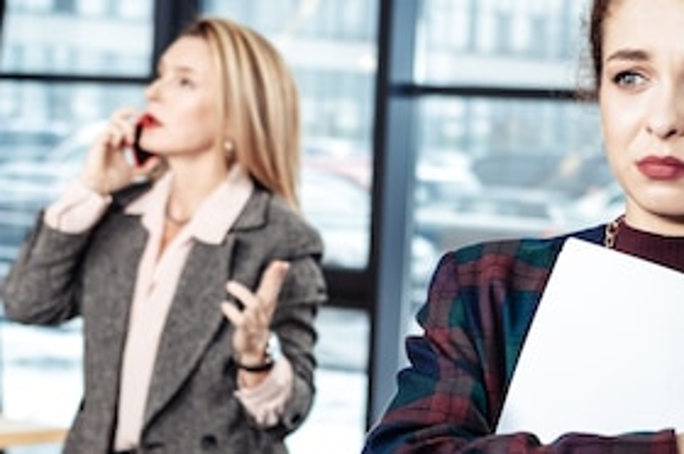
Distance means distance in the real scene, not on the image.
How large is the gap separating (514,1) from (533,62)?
0.69 feet

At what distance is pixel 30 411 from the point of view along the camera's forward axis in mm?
8405

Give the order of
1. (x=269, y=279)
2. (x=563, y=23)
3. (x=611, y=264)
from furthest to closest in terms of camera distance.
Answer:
(x=563, y=23) → (x=269, y=279) → (x=611, y=264)

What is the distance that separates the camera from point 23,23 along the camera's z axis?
835 cm

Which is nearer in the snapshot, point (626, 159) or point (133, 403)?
point (626, 159)

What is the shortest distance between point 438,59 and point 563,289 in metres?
5.45

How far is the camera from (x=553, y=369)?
1.67 m

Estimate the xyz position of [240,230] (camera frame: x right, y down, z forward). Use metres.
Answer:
(-0.16, 0.01, 3.32)

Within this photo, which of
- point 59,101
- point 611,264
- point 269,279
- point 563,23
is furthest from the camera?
point 59,101

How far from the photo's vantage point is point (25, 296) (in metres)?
3.36

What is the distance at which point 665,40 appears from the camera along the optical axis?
1662 millimetres

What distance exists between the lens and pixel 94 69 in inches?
323

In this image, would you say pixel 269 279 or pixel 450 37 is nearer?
pixel 269 279

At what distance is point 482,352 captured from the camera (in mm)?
1716

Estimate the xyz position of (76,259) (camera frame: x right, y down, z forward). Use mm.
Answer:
(-422, 52, 3366)

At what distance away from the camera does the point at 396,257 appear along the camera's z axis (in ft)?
23.5

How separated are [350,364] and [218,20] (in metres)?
3.96

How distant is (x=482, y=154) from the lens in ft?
23.1

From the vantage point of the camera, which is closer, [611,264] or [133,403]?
[611,264]

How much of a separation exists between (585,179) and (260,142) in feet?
11.6

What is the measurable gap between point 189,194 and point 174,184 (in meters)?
0.04

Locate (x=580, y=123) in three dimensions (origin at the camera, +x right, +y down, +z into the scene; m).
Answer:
(0.76, -0.33, 6.79)

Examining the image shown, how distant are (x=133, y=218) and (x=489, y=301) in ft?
5.65
